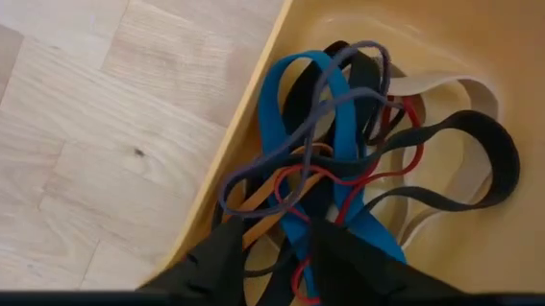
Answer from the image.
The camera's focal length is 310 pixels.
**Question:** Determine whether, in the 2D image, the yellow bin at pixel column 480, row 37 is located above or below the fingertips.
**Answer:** Above.

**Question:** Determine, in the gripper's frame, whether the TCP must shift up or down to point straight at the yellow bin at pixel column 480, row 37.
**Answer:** Up.

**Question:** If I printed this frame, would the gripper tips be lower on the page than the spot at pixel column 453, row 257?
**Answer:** No.

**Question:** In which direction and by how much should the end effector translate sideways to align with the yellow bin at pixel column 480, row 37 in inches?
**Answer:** 4.1 inches to the right.

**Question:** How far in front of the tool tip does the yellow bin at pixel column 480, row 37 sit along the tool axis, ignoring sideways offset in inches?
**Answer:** 2.6 inches.

